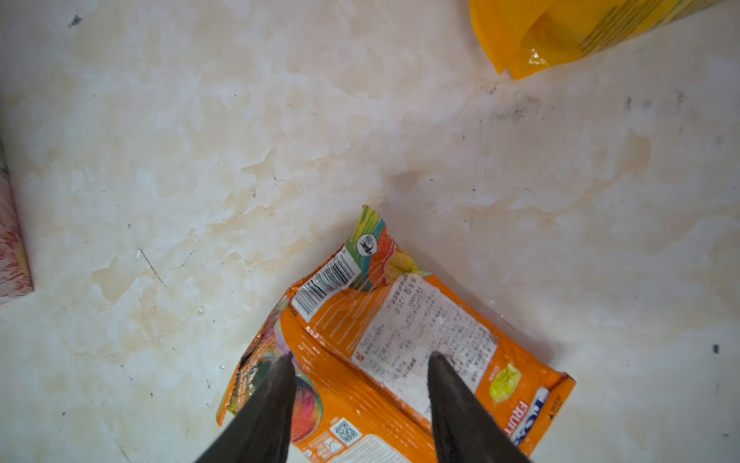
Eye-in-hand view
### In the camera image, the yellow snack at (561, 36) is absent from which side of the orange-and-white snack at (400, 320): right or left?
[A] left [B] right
A

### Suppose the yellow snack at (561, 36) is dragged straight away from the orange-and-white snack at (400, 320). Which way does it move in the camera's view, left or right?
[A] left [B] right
B

